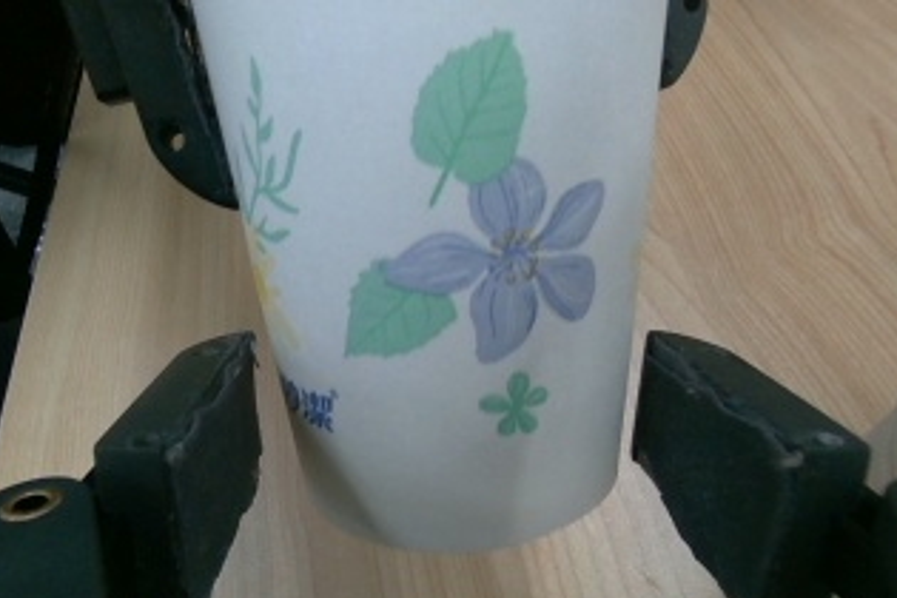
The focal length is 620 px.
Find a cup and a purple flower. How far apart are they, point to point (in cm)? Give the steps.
Cup: pixel (437, 123), depth ≈ 6.1 cm
Purple flower: pixel (525, 271), depth ≈ 6.8 cm
Offset across the image ≈ 1.7 cm
Depth offset = 6.8 − 6.1 = 0.7 cm
Total distance = √(offset across the image² + depth offset²) = √(1.7² + 0.7²) = 1.8 cm
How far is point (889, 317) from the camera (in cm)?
19.1
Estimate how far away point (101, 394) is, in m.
0.23
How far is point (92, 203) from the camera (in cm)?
29.5
